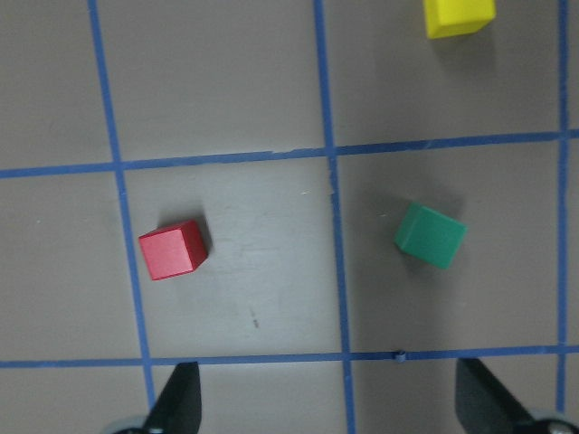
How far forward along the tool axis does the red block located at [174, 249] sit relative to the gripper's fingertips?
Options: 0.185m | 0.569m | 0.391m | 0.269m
0.269m
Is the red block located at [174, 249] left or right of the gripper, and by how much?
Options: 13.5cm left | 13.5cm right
13.5cm left
